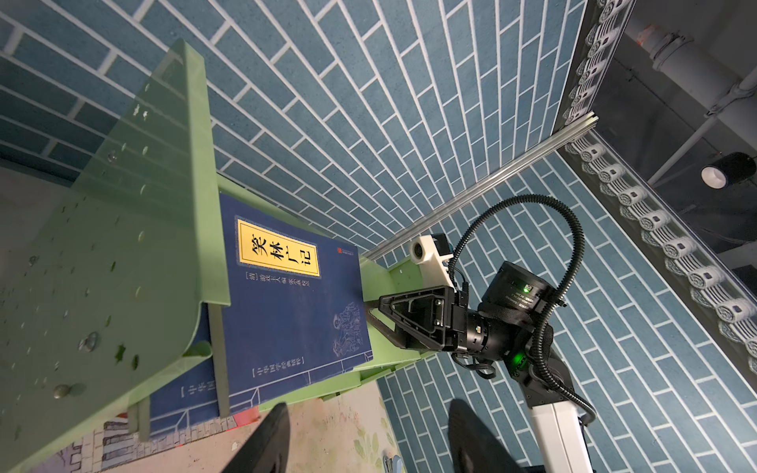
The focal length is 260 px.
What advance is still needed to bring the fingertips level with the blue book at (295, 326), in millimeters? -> approximately 113 millimeters
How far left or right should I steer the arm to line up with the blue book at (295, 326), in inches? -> left by 2.3 inches
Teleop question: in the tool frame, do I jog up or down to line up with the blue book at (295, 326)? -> down
